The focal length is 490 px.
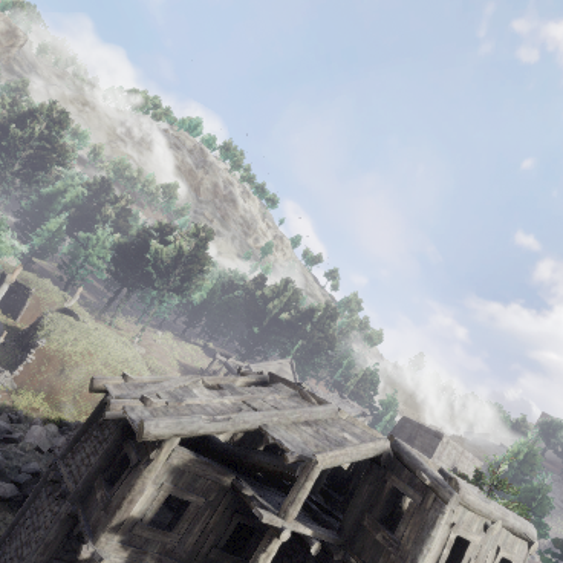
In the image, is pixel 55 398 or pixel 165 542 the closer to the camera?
pixel 165 542

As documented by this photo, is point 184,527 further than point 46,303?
No

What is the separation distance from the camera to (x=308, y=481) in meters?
11.4

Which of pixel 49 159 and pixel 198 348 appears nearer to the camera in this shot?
pixel 49 159

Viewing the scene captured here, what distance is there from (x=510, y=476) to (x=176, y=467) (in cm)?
4434

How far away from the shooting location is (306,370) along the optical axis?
7397cm

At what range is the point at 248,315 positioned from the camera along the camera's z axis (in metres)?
71.2

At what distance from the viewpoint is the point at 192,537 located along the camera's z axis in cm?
1288

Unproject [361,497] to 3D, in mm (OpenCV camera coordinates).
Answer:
(2163, 5835, 12457)

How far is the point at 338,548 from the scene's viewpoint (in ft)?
39.0

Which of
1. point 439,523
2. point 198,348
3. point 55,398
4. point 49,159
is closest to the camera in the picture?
point 439,523

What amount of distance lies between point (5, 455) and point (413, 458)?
1732cm

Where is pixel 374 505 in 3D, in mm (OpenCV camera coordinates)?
(2463, 5975, 12290)

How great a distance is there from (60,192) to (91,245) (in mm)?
9083

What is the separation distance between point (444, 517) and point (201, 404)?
759 centimetres

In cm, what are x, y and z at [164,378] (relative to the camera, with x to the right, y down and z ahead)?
(-398, 347, 1696)

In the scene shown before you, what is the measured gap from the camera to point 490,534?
11922 mm

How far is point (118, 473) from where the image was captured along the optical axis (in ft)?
44.2

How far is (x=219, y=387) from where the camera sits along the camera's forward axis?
1722 cm

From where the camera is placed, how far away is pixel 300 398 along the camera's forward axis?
1644 centimetres

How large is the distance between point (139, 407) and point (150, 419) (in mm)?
1830

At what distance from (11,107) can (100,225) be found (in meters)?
18.1

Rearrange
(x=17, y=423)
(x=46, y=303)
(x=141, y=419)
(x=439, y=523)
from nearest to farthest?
1. (x=439, y=523)
2. (x=141, y=419)
3. (x=17, y=423)
4. (x=46, y=303)
